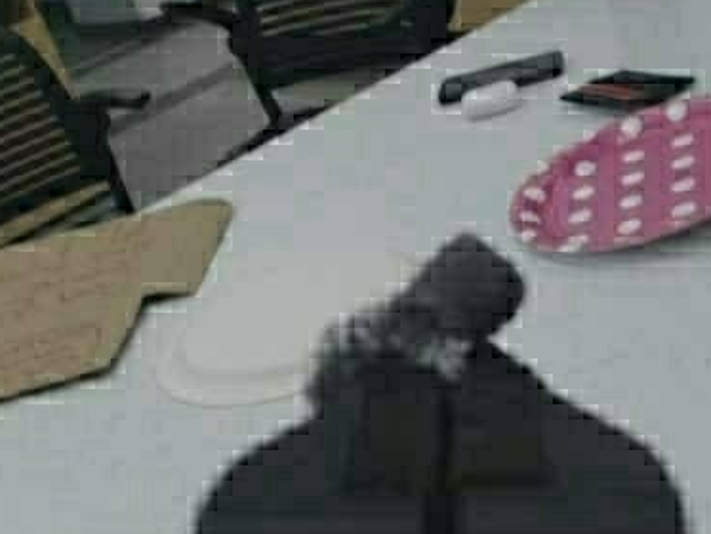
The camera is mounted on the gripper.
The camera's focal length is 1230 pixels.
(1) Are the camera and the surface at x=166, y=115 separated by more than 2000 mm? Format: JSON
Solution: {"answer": true}
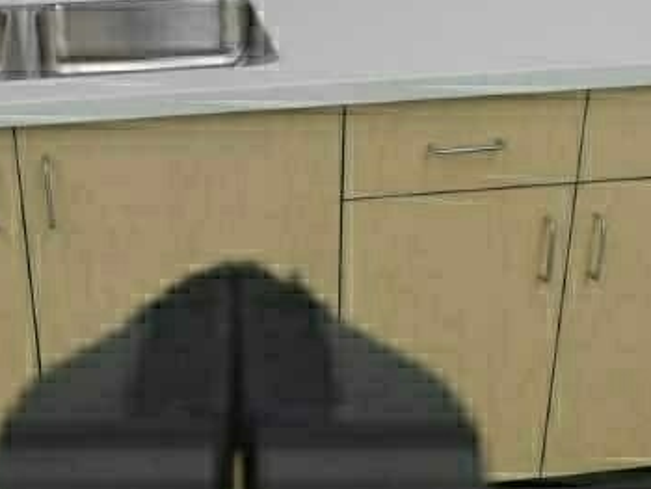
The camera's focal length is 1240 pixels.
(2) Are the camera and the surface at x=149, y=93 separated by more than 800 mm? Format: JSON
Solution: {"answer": true}
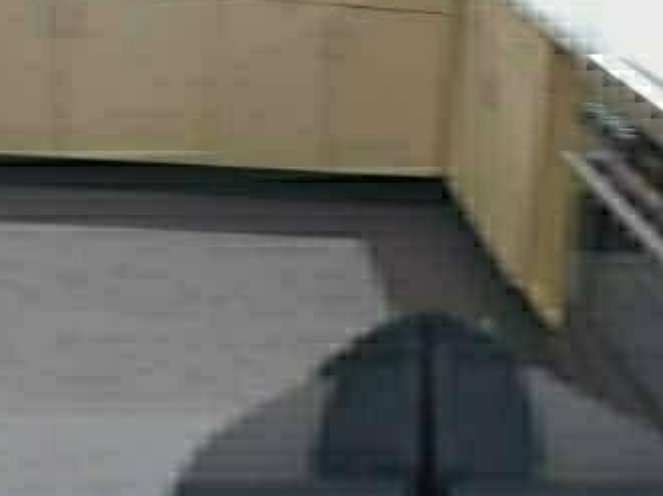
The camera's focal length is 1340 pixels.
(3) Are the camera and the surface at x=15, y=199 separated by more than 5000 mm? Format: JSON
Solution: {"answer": false}
